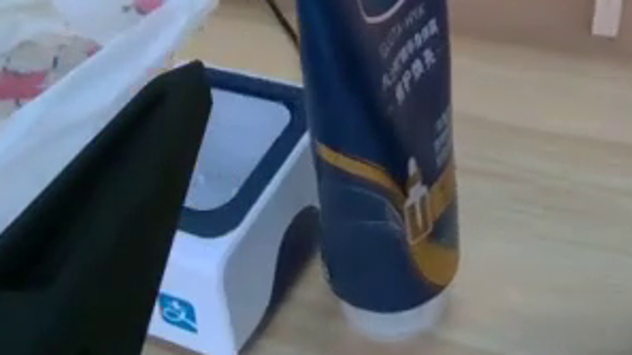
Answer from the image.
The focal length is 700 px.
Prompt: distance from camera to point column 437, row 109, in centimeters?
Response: Around 24.1 cm

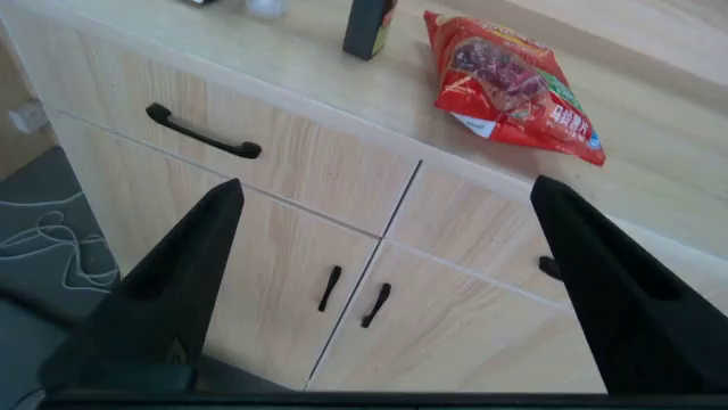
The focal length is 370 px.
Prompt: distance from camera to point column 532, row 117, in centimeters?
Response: Around 31.0 cm

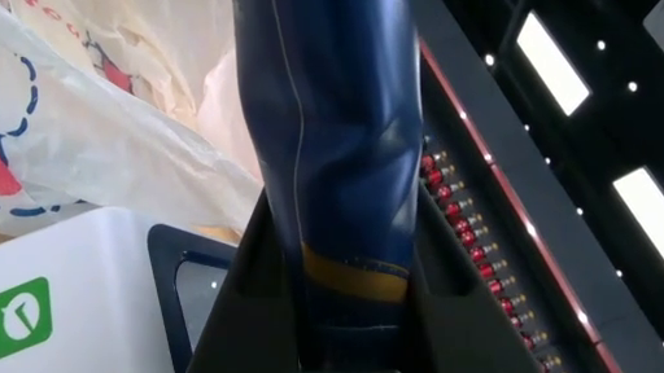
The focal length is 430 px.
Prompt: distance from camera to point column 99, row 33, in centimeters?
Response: Around 30.1 cm

